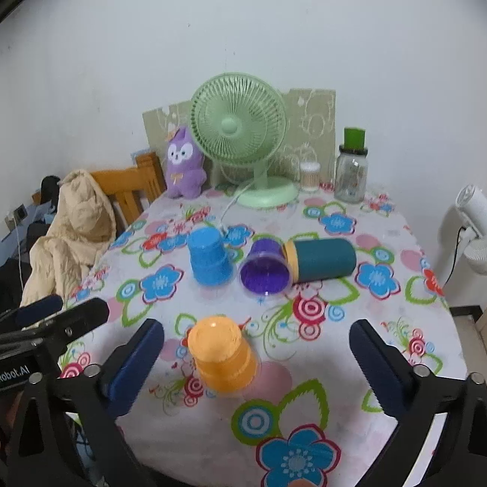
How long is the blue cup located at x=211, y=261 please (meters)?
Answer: 0.092 meters
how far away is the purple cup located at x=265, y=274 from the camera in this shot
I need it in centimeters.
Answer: 36.3 centimeters
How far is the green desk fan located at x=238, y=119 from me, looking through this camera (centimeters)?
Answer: 38.7 centimeters
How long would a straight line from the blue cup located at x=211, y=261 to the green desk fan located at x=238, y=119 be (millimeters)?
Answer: 277 millimeters
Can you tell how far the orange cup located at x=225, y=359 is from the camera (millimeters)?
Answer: 188 millimeters
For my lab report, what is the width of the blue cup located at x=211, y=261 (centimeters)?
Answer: 5.7 centimeters
